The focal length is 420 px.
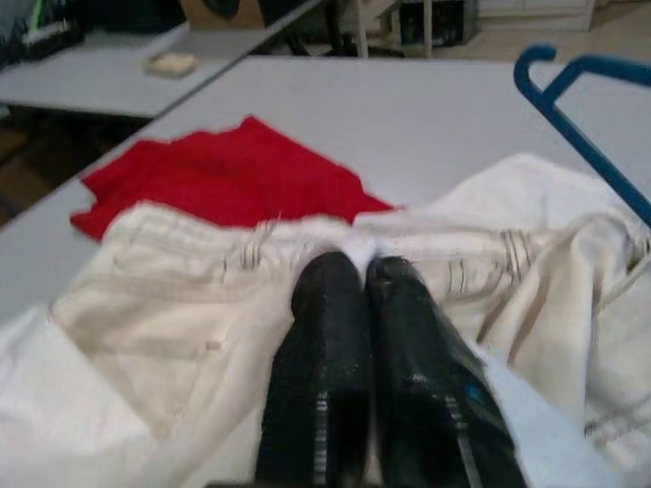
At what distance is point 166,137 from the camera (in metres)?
0.537

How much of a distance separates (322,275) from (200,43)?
0.817 m

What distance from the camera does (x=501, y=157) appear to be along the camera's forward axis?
0.384 meters

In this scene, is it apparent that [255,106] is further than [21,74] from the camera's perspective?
No

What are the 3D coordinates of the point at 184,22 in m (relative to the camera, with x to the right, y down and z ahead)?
(-0.317, -0.489, 0.908)

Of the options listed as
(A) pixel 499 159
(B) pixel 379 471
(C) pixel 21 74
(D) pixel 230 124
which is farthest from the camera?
(C) pixel 21 74

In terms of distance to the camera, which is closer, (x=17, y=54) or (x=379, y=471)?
(x=379, y=471)

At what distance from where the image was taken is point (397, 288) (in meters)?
0.076

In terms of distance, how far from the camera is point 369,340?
2.70 inches

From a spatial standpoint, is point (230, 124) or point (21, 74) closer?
point (230, 124)

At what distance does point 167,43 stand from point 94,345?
0.733 meters

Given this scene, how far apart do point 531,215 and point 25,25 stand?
1.160 metres

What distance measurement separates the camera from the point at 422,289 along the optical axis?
0.256ft

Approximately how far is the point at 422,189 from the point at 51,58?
2.933 ft

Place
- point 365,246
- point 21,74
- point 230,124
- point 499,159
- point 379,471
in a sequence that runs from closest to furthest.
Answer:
point 379,471, point 365,246, point 499,159, point 230,124, point 21,74

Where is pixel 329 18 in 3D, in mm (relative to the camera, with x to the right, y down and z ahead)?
(1, -563, 1027)

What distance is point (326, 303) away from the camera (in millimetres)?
72

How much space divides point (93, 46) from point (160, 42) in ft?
0.548

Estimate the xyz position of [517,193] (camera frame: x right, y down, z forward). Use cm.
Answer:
(15.5, -4.2, 33.9)

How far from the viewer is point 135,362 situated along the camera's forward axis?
0.254m

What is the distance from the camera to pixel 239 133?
1.612 feet

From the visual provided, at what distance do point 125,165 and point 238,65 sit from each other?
0.912ft

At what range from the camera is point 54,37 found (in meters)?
0.921
